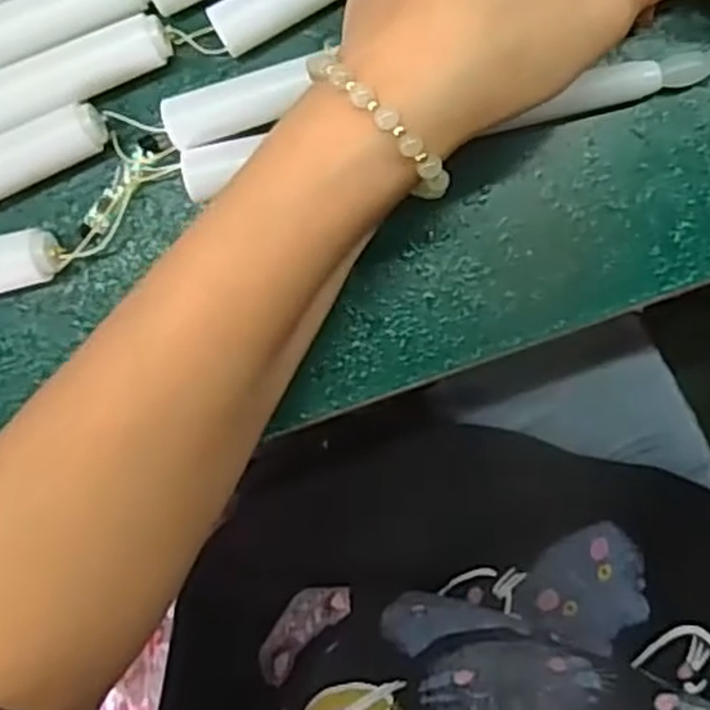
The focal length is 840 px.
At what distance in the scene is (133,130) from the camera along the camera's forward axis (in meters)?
0.27

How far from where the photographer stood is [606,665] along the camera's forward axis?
1.002 ft

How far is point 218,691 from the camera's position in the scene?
0.40 meters

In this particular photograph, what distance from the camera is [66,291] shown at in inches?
11.22

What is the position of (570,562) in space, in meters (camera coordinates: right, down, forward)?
(0.106, 0.097, 0.420)

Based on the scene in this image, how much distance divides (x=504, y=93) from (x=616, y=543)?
279 mm

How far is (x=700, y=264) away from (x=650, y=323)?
0.92m

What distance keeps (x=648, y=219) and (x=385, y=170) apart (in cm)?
10.6

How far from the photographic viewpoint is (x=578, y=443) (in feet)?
1.51

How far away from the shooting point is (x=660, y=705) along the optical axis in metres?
0.29

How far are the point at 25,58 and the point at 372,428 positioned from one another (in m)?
0.32

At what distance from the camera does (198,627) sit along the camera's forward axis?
471mm

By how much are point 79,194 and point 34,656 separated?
136mm

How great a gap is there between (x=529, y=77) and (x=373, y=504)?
36.4 centimetres

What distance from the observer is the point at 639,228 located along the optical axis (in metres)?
0.26

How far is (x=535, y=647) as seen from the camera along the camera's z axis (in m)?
0.32

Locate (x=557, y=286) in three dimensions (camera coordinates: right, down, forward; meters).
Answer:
(0.066, -0.023, 0.266)

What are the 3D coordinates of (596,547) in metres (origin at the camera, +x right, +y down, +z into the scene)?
(0.117, 0.089, 0.416)
